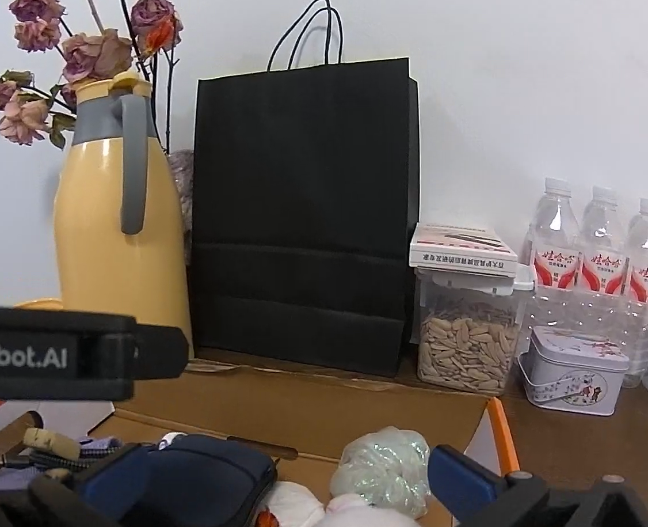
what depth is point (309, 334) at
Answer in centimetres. Around 46.5 centimetres.
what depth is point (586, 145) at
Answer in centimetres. Around 44.0 centimetres.
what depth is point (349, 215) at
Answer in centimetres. Around 43.4 centimetres.
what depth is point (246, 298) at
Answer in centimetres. Around 48.8 centimetres.
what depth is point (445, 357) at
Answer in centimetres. Around 41.2 centimetres.
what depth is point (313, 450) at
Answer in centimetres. Around 29.5 centimetres.
